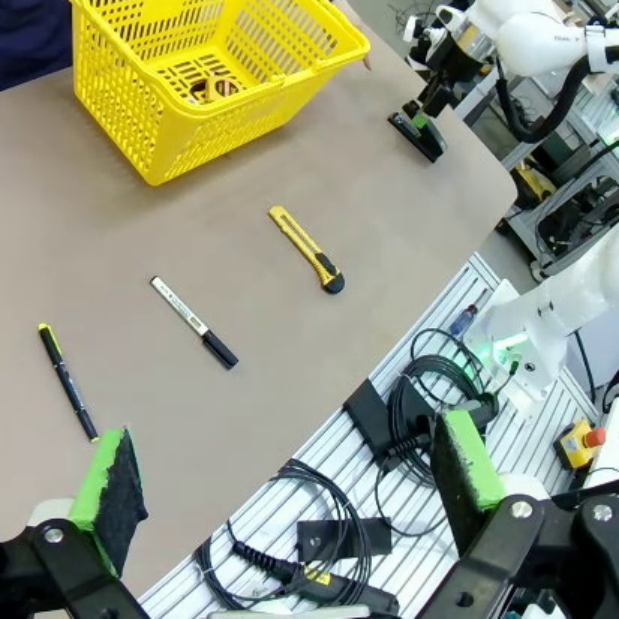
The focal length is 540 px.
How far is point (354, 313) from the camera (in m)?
0.717
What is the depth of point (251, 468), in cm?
56.2
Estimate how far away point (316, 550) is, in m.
0.670
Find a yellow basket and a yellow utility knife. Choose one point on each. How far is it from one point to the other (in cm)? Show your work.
Yellow basket: at (224, 18), depth ≈ 81.2 cm
Yellow utility knife: at (333, 282), depth ≈ 71.3 cm
Gap across the image ≈ 44.5 cm
Depth gap = 81.2 − 71.3 = 9.9 cm
Distance = √(gap across the image² + depth gap²) = √(44.5² + 9.9²) = 45.6 cm
